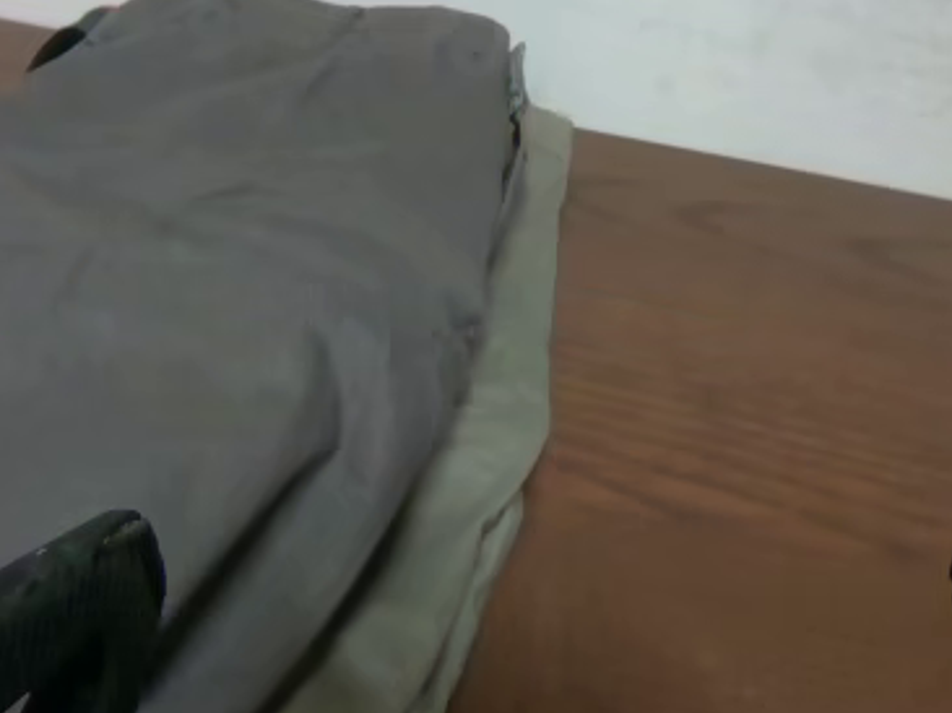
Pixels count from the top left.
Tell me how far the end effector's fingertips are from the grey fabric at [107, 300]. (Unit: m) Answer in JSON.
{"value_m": 0.207}
